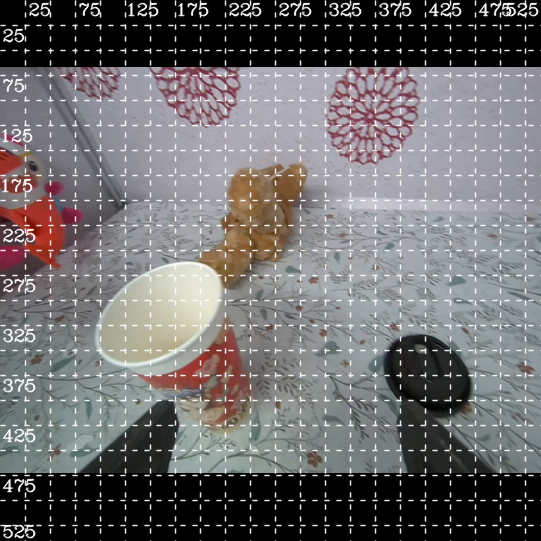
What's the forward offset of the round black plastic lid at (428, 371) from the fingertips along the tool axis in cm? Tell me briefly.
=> 14.2 cm forward.
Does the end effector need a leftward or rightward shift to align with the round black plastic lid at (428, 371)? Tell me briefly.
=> Right.
